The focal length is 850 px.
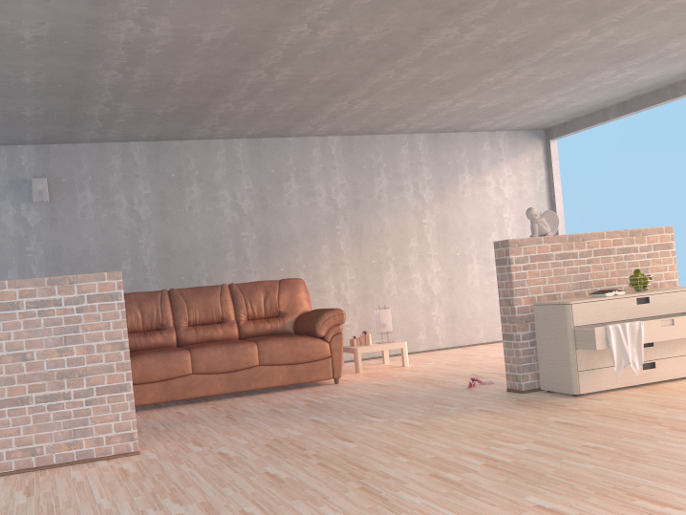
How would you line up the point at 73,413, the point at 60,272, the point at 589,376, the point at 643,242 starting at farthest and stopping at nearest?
the point at 60,272 → the point at 643,242 → the point at 589,376 → the point at 73,413

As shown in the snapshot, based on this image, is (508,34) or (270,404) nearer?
(508,34)

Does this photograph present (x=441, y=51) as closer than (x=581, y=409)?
No

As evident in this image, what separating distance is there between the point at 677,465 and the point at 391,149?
6.51 m

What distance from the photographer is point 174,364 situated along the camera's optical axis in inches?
268

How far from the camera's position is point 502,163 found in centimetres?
1000

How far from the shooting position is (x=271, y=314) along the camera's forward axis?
7872mm

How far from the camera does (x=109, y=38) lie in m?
5.18

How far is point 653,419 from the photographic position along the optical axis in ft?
14.4

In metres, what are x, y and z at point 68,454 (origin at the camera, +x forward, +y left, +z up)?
(4.71, 1.53, -1.10)

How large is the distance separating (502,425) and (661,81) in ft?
15.6

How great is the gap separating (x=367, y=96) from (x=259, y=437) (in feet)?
11.7

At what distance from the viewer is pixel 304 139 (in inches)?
361

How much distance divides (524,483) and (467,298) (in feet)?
21.1

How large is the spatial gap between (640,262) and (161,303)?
405cm

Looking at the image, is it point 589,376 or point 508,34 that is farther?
point 508,34

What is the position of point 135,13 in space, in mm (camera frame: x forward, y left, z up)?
(4784, 1156, 1354)

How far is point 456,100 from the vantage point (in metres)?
8.01

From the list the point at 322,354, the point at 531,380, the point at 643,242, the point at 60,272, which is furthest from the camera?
the point at 60,272

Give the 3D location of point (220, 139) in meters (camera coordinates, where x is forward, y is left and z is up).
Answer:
(8.85, 1.27, 1.22)

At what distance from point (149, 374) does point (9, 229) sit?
243cm

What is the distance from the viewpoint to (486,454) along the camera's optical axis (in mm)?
3957

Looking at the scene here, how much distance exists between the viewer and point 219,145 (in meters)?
8.85
